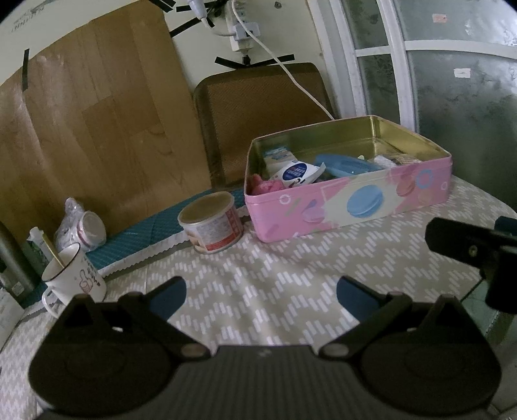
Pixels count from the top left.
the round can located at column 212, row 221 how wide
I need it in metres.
0.077

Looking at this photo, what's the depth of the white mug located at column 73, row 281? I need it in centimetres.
24.5

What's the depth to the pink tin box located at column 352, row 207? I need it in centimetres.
28.0

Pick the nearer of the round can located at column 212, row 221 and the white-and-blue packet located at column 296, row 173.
round can

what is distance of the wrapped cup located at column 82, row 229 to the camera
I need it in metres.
0.419

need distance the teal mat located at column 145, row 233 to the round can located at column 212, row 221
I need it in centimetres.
22.4

